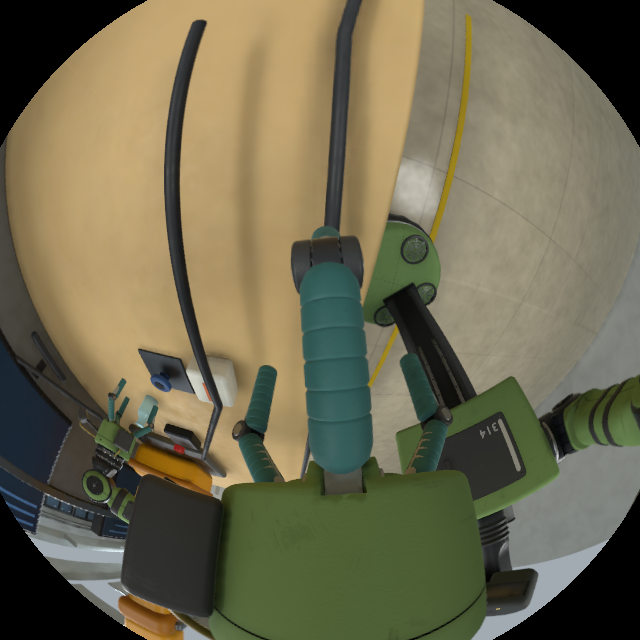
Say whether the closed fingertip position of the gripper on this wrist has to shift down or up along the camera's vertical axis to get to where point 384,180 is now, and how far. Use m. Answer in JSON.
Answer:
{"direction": "up", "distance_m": 0.163}

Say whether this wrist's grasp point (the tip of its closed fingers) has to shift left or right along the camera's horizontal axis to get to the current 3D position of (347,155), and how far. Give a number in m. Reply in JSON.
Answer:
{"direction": "right", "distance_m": 0.020}

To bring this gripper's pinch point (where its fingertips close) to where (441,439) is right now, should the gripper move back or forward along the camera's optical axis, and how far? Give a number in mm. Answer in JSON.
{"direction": "back", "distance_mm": 44}

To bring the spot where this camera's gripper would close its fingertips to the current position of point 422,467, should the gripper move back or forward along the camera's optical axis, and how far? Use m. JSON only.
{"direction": "back", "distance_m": 0.060}

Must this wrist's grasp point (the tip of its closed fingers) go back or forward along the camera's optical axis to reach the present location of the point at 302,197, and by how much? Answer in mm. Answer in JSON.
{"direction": "forward", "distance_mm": 84}

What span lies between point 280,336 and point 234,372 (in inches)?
5.53

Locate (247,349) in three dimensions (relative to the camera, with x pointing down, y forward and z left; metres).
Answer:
(0.050, 0.354, 0.122)

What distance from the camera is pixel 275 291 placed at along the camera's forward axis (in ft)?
0.946

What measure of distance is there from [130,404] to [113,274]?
0.597 m

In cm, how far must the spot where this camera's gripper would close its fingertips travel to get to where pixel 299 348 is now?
22.6

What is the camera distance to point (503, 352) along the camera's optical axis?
5.304 ft

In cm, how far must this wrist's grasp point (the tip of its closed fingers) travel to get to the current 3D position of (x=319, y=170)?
18.1

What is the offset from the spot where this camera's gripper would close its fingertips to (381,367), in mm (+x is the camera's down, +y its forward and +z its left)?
(369, 1534, -479)

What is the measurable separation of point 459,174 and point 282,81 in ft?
3.794

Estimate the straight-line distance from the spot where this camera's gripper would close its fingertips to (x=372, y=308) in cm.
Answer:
94.9

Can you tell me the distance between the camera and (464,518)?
0.026 meters

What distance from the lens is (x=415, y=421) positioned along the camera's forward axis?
7.556 feet

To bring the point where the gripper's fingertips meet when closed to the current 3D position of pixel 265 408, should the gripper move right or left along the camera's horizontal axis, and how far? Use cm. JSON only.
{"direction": "left", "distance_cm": 4.2}

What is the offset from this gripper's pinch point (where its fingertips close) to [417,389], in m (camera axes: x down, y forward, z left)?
(0.034, -0.014, -0.049)

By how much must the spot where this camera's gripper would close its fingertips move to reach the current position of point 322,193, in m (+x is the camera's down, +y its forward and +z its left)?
(-0.147, 0.081, 0.007)
